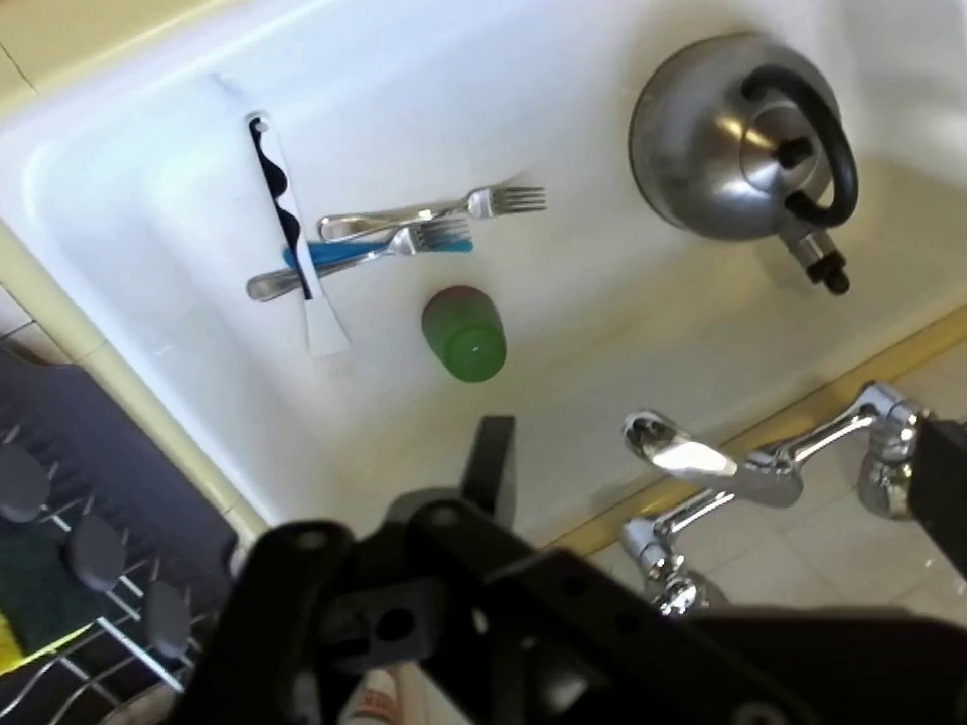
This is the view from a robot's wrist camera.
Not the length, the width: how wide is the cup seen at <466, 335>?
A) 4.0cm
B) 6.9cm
B) 6.9cm

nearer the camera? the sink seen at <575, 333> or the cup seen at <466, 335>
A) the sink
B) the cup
B) the cup

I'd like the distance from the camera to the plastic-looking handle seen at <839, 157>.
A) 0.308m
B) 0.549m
B) 0.549m

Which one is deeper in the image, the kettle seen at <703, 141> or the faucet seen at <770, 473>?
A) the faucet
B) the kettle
B) the kettle

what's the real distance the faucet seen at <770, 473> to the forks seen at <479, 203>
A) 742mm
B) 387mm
B) 387mm

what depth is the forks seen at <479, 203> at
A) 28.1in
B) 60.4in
A) 28.1in

